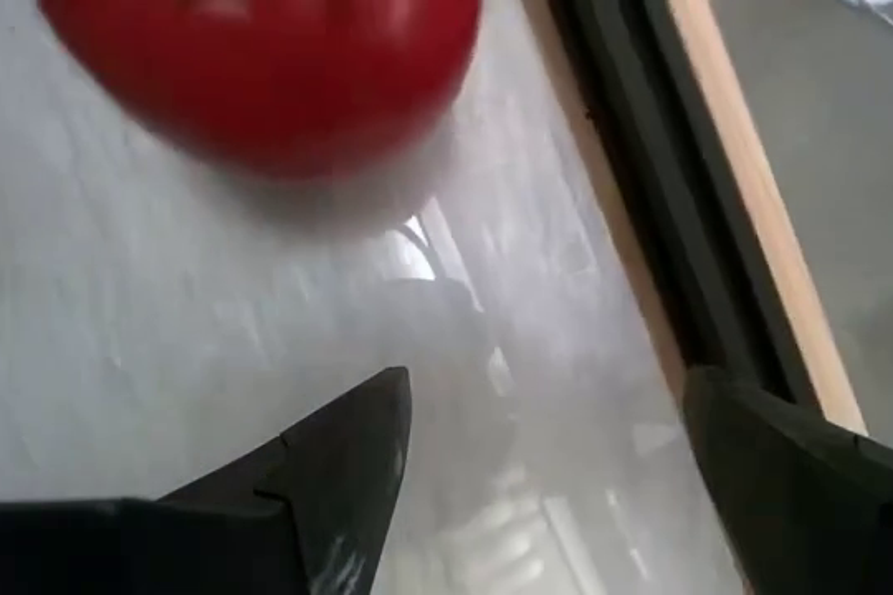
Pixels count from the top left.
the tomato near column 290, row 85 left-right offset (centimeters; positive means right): -4.0
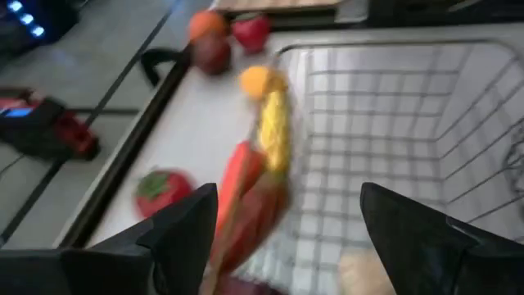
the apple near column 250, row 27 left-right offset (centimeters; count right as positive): -3.8
